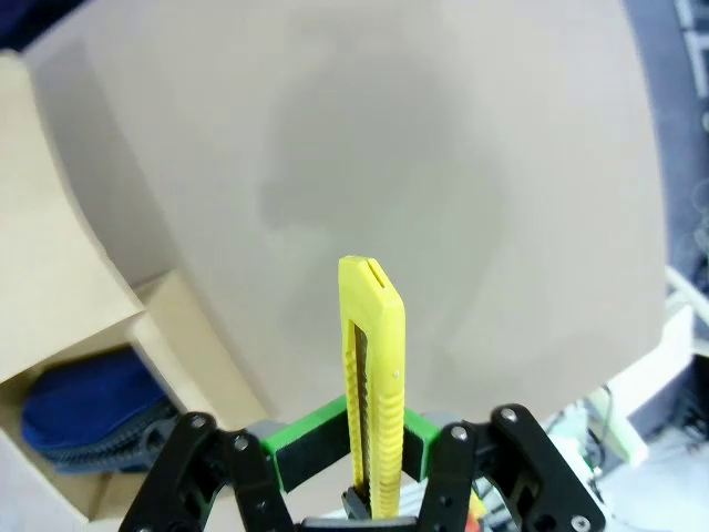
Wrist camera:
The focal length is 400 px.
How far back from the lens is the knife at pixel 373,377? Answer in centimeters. 9.6 cm.
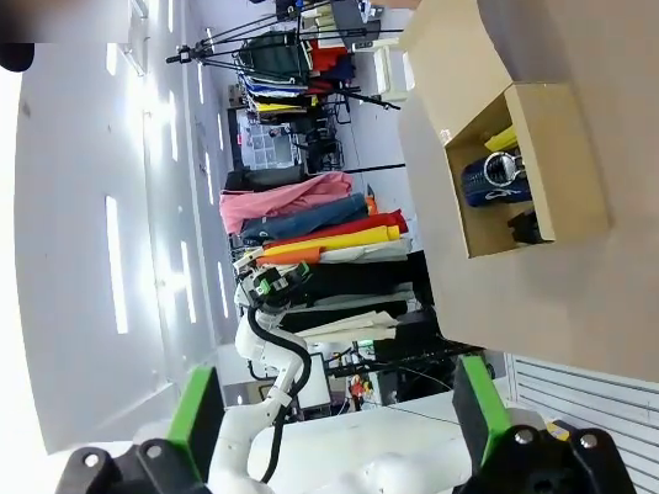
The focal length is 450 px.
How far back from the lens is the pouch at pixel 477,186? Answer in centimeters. 55.4 cm.
